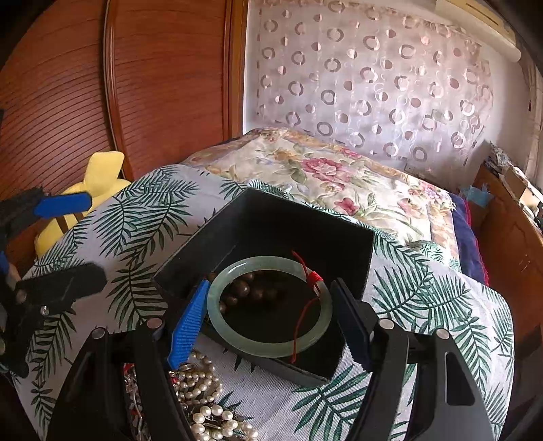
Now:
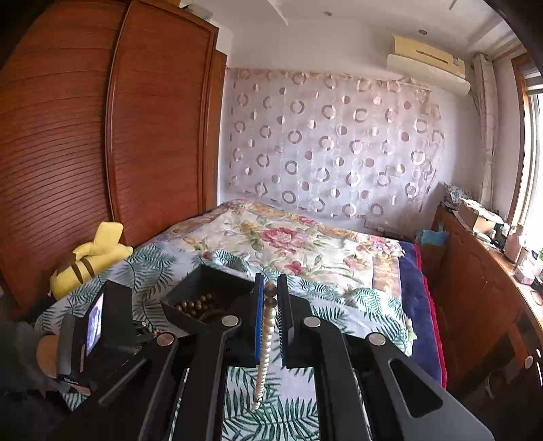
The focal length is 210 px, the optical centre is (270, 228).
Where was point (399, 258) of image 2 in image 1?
[452, 211]
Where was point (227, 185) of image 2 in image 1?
[253, 115]
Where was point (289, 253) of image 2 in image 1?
[338, 188]
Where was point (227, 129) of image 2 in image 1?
[253, 57]
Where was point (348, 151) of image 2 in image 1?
[393, 86]
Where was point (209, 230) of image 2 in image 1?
[238, 158]
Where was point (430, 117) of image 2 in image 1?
[480, 71]
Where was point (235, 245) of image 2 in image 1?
[270, 175]
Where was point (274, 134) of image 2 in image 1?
[308, 61]
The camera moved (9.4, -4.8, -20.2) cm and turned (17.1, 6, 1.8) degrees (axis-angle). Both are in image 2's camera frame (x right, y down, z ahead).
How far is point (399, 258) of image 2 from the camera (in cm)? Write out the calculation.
In image 1: (452, 211)
Lens distortion: too large to triangulate
Depth ≈ 109.3 cm
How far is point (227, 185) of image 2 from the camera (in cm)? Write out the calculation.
In image 1: (253, 115)
Lens distortion: too large to triangulate
Depth ≈ 244.2 cm
